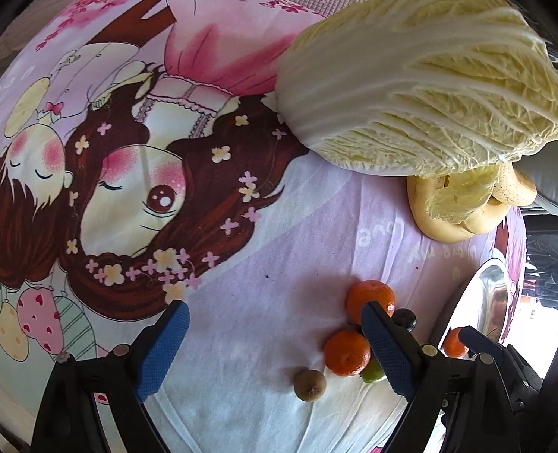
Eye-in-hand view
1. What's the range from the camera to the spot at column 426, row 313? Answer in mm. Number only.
208
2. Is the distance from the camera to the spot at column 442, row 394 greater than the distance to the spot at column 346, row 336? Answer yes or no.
no
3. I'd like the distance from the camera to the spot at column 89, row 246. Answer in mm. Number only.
123
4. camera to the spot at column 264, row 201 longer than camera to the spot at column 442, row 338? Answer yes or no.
no
